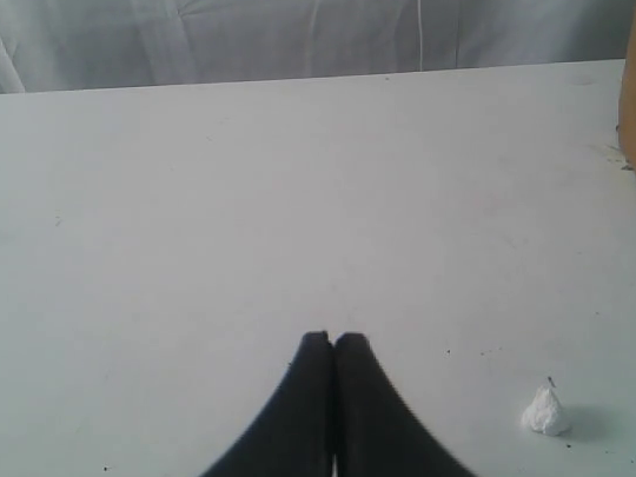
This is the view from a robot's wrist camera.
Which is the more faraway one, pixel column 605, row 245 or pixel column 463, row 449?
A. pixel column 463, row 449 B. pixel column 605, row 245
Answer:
B.
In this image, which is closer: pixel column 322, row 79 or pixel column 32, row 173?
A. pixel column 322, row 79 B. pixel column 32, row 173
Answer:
B.
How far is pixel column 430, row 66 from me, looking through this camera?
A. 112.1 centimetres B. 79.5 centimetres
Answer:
B.
